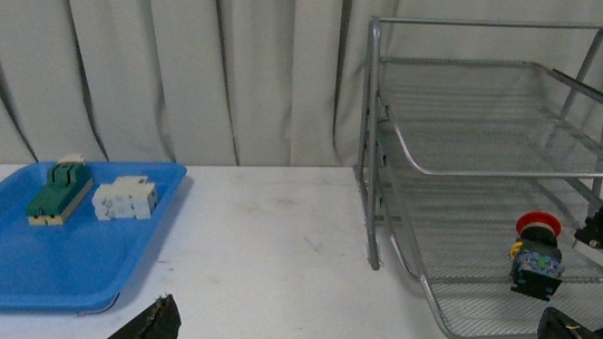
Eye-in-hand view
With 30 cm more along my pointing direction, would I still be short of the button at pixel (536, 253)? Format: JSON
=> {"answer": false}
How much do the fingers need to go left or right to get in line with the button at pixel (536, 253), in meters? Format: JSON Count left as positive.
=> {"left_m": -0.185}
